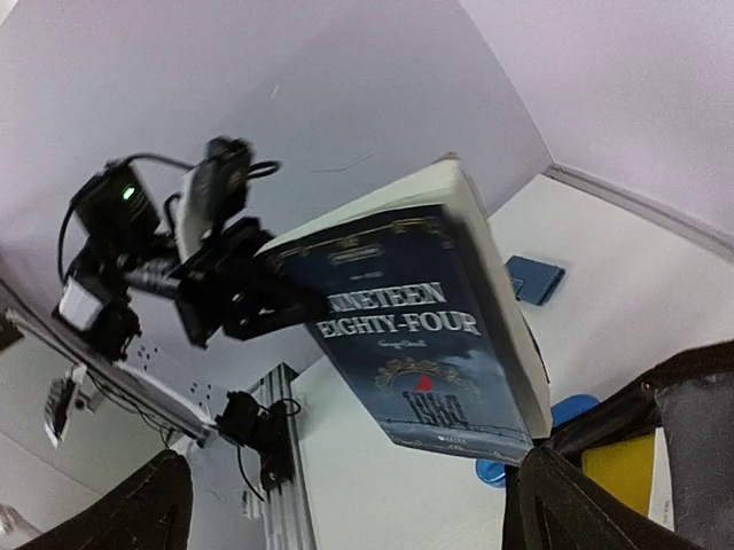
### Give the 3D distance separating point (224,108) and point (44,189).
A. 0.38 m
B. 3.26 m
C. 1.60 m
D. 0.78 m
A

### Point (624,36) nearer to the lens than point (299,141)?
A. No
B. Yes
B

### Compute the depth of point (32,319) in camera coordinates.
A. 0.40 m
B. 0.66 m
B

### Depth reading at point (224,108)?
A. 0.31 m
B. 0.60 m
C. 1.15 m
B

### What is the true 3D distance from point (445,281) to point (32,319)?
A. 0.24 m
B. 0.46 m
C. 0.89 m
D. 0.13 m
C

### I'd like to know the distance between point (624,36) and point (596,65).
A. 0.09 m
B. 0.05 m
A

